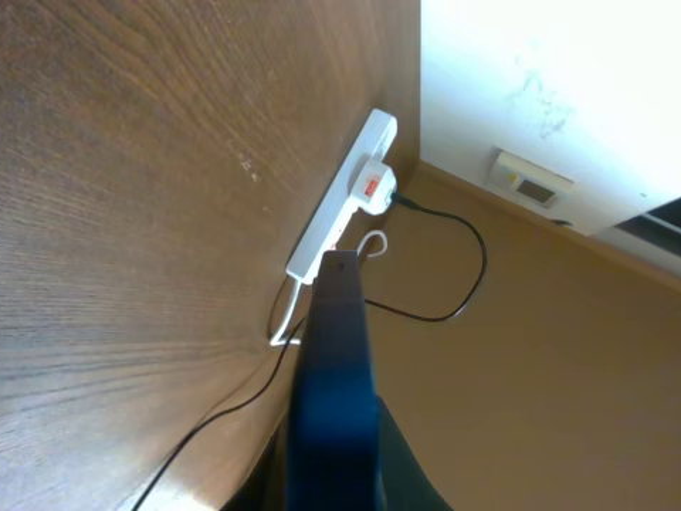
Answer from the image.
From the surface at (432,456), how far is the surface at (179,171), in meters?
around 0.792 m
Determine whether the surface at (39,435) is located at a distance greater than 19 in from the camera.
no
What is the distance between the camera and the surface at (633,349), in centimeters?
around 84.2 cm
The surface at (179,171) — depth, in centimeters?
around 24.7 cm
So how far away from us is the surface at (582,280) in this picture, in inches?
around 34.4 in
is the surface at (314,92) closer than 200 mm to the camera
no
